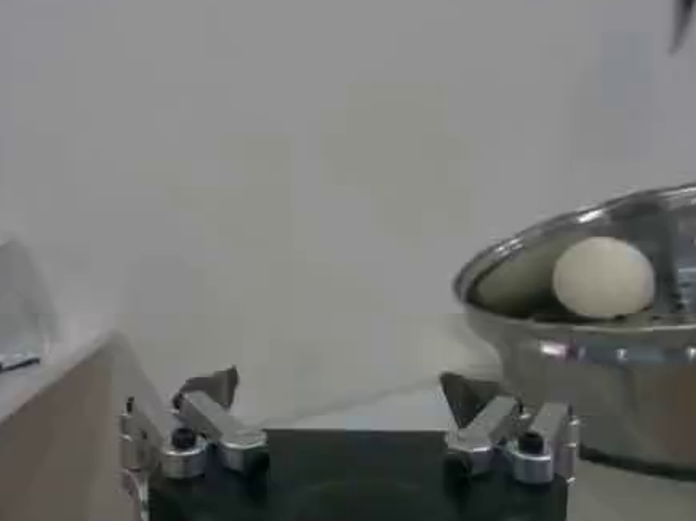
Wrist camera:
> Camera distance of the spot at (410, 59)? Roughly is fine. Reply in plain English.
The spot at (410, 59) lies at roughly 0.64 m from the camera.
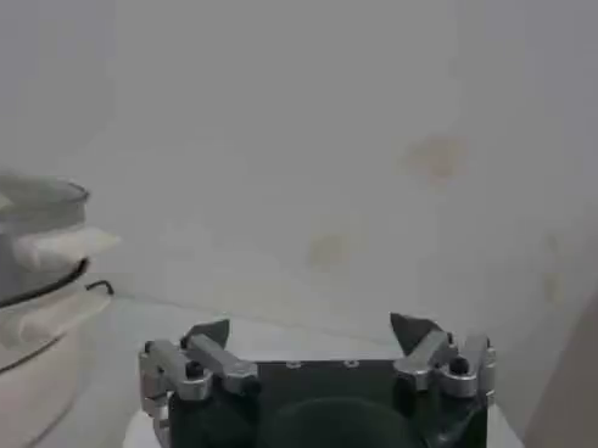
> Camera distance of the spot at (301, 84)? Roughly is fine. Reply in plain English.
The spot at (301, 84) lies at roughly 0.61 m from the camera.
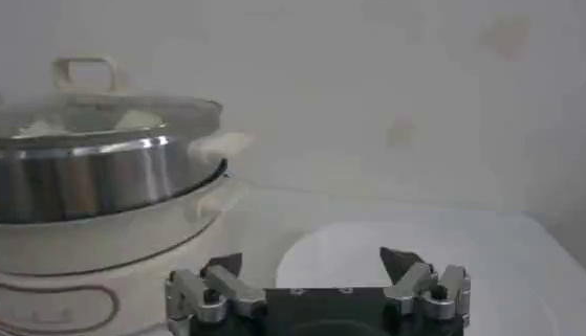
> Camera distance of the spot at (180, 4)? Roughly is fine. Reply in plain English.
The spot at (180, 4) lies at roughly 0.68 m from the camera.
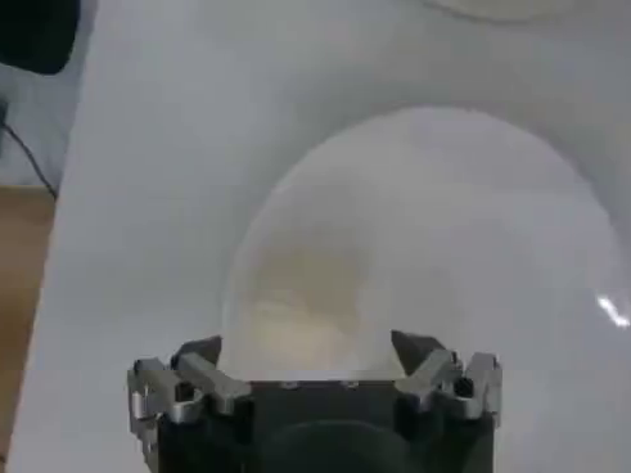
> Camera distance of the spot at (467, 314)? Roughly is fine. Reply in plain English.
The spot at (467, 314) lies at roughly 0.33 m from the camera.
